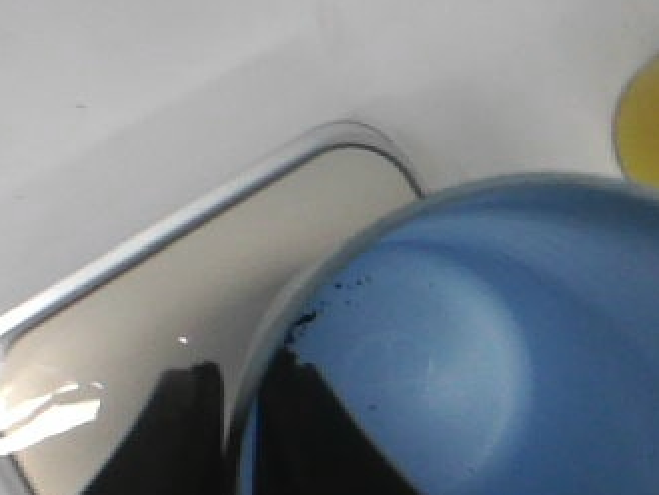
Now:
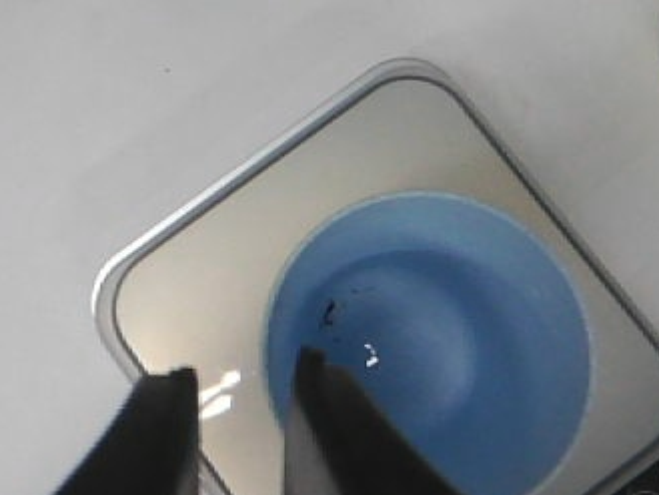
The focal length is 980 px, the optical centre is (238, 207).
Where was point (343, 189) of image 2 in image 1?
[275, 265]
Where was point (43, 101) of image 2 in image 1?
out of view
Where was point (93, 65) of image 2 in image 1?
out of view
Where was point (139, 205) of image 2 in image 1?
[29, 258]
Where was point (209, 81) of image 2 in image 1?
[124, 122]
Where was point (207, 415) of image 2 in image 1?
out of view
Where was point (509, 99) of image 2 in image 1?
[451, 176]
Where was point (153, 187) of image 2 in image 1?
[48, 238]
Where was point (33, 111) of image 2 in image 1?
out of view
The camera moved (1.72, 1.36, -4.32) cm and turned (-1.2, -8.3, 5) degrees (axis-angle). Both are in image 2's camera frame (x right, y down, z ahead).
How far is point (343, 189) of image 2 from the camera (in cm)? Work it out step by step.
In image 1: (275, 265)
Lens distortion: small
Corrected for the turn = (275, 265) rotated by (1.2, 8.3, -5) degrees = (423, 235)
Parallax in x = 423 - 343 = 80 px
Pixels from centre = 423 - 238 = 185 px
Depth = (focal length × move right - pixels from centre × move ahead) / parallax = (980 × 1.72 - 185 × (-4.32)) / 80 = (1685.6 - (-799.2)) / 80 = 2484.8 / 80 = 31.1 cm
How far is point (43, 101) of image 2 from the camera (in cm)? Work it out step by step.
In image 1: out of view, so can't triangulate
Depth by eye ≈ 35.9 cm
